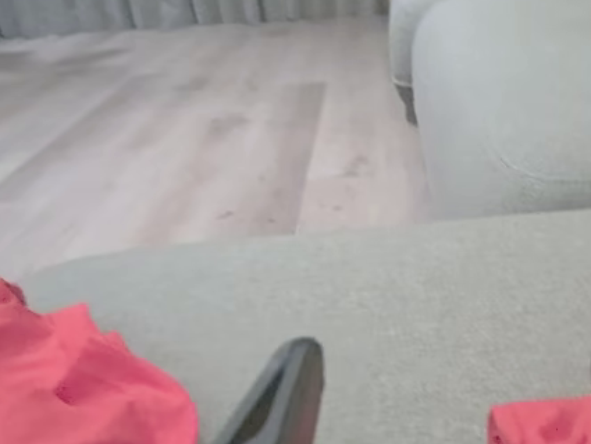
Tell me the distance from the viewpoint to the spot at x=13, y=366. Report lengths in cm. It's roughly 32.4 centimetres from the lens.
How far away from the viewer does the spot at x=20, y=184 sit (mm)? 1788 millimetres.
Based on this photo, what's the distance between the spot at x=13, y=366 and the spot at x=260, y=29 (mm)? Roughly 3327 millimetres.
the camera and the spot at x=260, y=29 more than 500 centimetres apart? no
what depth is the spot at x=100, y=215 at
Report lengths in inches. It's 60.9 inches away.
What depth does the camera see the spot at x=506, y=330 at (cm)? Looks like 29.4 centimetres.
